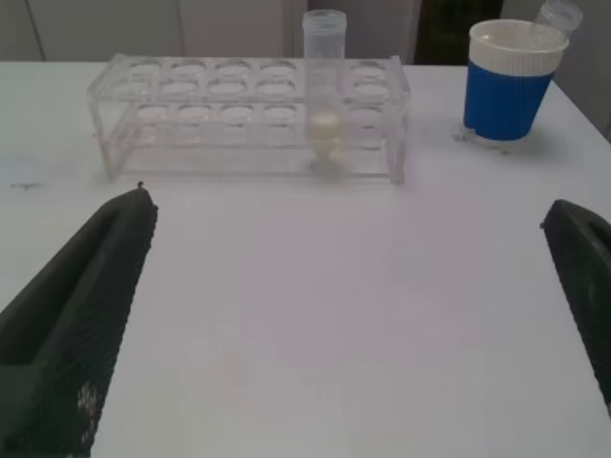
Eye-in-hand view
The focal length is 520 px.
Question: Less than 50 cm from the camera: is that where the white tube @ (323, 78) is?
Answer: Yes.

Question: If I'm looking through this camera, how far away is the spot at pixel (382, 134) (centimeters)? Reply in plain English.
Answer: From where the picture was taken, the spot at pixel (382, 134) is about 41.0 cm away.

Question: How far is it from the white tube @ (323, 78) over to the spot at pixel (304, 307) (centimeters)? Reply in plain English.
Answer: The direct distance between the white tube @ (323, 78) and the spot at pixel (304, 307) works out to 17.2 cm.

